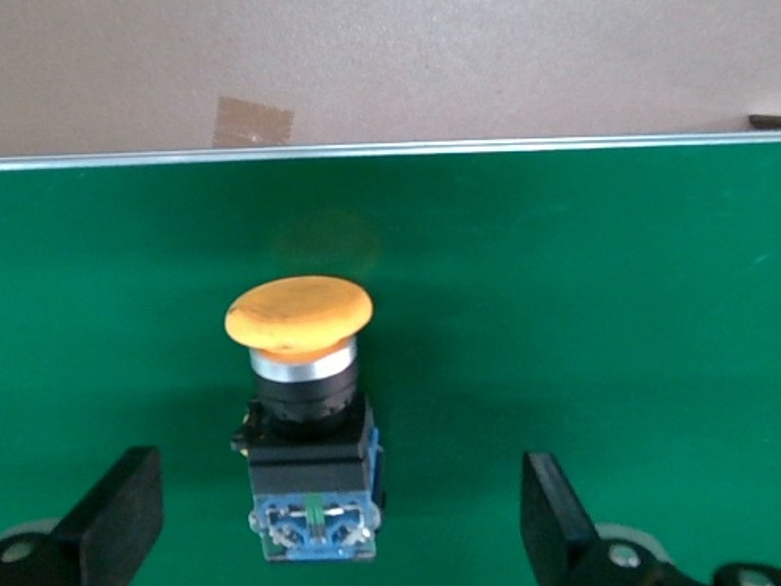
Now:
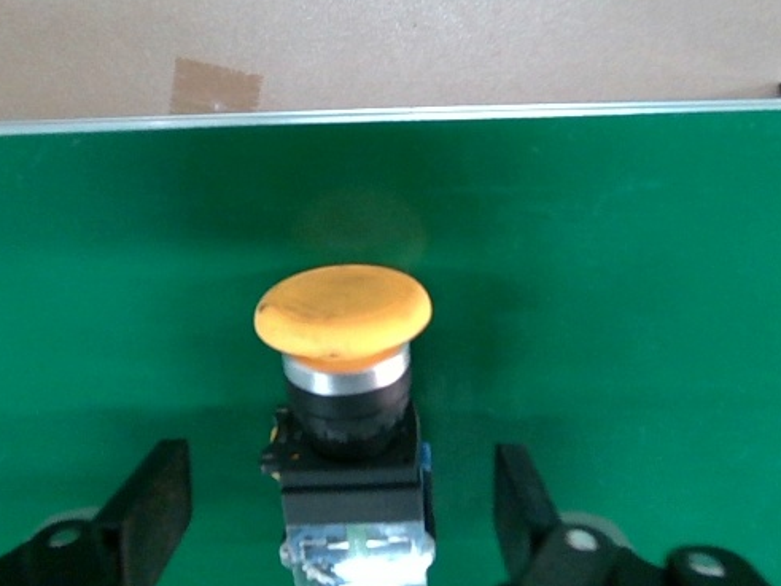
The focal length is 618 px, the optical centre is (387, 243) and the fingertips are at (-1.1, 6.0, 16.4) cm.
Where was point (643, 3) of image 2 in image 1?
[627, 48]
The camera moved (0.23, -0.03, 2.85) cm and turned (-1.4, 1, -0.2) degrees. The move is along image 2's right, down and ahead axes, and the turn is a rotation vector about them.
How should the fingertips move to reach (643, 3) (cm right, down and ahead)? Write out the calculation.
Match in image 1: (627, 48)
Lens distortion: small
Corrected for the turn = (627, 48) rotated by (1.4, -1, 0.2) degrees = (617, 33)
Shift in y = 33 - 3 = 30 px
Pixels from centre = 33 - 243 = -210 px
Depth = (focal length * move down - pixels from centre * move ahead) / shift = (618 * (-0.03) - (-210) * 2.85) / 30 = (-18.54 - (-598.5)) / 30 = 579.96 / 30 = 19.3 cm
Right of the camera = (x - centre x) * depth / focal length = (643 - 387) * 19.3 / 618 = 8.0 cm
Down from the camera = (y - centre y) * depth / focal length = (3 - 243) * 19.3 / 618 = -7.5 cm
Offset = (right, down, depth) - fingertips = (8.0, -7.5, 19.3) - (-1.1, 6.0, 16.4) = (9.1, -13.5, 2.9) cm
Is that point where the fingertips would close? no
